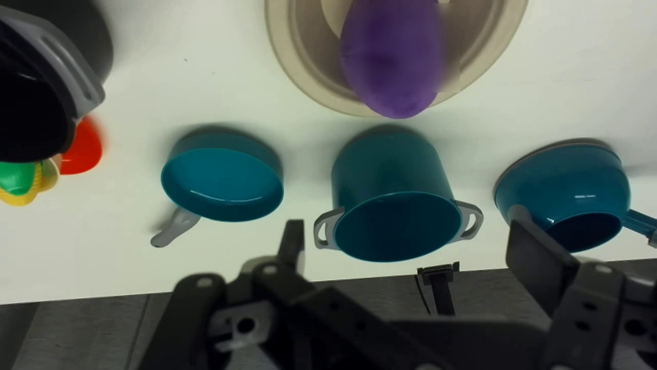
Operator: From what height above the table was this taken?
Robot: about 26.3 cm
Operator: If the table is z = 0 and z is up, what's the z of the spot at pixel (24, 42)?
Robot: about 9.2 cm
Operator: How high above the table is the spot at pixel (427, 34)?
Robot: about 5.8 cm
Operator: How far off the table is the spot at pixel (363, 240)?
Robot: about 6.6 cm
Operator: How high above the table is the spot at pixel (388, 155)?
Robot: about 3.7 cm
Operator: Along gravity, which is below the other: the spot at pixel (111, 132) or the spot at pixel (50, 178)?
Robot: the spot at pixel (111, 132)
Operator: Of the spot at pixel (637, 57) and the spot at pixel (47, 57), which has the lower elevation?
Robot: the spot at pixel (637, 57)
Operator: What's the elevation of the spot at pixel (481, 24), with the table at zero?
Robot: about 2.8 cm
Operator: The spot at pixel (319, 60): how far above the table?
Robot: about 2.5 cm
